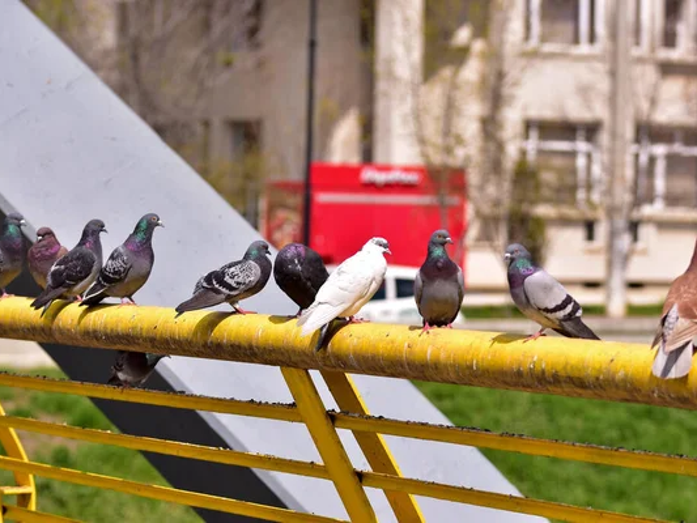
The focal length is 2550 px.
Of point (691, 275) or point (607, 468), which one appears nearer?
point (691, 275)

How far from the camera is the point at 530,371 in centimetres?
447

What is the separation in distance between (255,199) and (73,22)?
57.5ft

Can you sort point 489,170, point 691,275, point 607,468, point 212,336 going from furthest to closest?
1. point 489,170
2. point 607,468
3. point 212,336
4. point 691,275

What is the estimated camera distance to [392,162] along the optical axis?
196 ft

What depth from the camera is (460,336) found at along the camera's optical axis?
4839mm

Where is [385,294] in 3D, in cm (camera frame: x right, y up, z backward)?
(53, -49, -3712)

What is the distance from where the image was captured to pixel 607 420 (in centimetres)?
2279

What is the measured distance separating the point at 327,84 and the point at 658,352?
195 ft

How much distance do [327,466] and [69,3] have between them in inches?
1426

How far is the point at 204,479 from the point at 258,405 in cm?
317

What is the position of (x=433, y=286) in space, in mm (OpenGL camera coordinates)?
(205, -61, -6136)

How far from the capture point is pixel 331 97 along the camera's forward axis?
208ft

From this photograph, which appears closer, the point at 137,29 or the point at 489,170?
the point at 137,29

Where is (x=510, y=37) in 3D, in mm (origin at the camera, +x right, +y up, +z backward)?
(3602, 4982, -56547)

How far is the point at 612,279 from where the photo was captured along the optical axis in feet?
185

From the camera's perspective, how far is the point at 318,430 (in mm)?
5395

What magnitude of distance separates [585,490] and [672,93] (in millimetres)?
40409

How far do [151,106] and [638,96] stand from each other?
1784 centimetres

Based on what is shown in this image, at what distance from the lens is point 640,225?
61657 millimetres

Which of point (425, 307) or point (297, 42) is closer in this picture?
point (425, 307)

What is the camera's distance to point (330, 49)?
209 ft

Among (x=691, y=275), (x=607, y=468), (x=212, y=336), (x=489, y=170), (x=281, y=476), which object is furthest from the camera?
(x=489, y=170)
